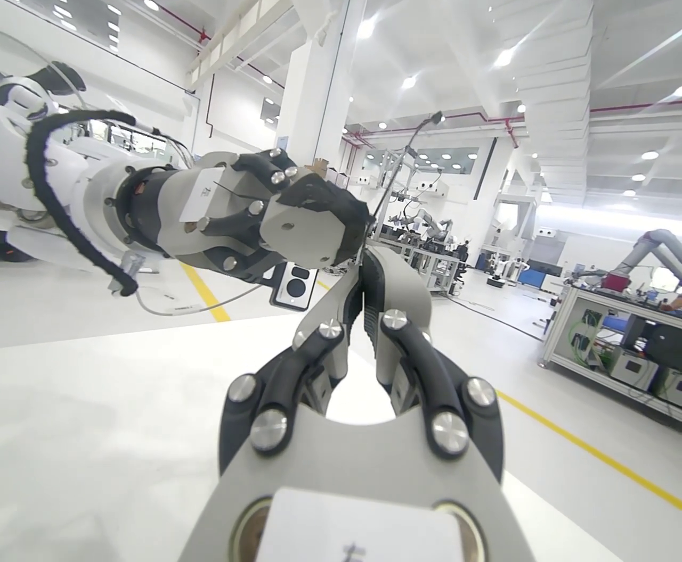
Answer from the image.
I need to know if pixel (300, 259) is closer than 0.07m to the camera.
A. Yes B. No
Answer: B
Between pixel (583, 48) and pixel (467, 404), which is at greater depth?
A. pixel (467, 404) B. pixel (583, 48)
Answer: B
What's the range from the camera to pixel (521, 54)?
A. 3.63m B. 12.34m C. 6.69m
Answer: A
